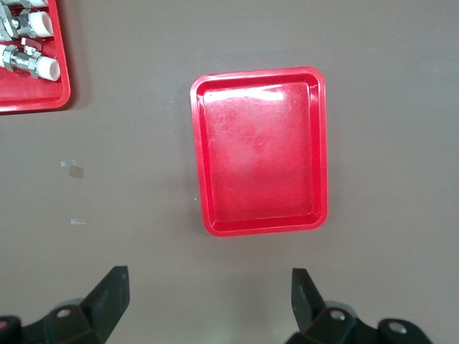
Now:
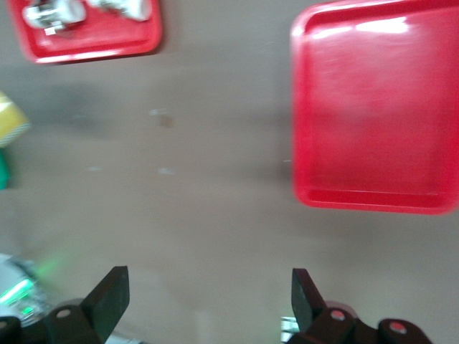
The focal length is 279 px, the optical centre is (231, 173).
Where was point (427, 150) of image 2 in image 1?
[299, 180]
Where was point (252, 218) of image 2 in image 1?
[169, 258]
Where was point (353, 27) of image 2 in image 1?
[234, 92]
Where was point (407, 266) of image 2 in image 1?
hidden
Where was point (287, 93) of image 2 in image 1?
[190, 142]
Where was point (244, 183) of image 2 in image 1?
[158, 224]
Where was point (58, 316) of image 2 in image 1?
on the gripper
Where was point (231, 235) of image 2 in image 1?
[149, 279]
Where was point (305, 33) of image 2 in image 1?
[201, 95]
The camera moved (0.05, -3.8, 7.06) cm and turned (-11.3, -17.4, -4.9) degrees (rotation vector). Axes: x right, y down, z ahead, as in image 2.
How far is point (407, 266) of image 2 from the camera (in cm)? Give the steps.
Match in image 1: hidden, so can't triangulate
Estimated depth ≈ 53.2 cm
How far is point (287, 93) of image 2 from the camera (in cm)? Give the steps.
Match in image 1: (190, 142)
Lens distortion: small
Without the rotation = (190, 142) rotated by (11.3, 17.4, 4.9) degrees = (281, 84)
Shift in y = 84 − 93 = -9 px, too small to triangulate
Estimated depth ≈ 48.6 cm
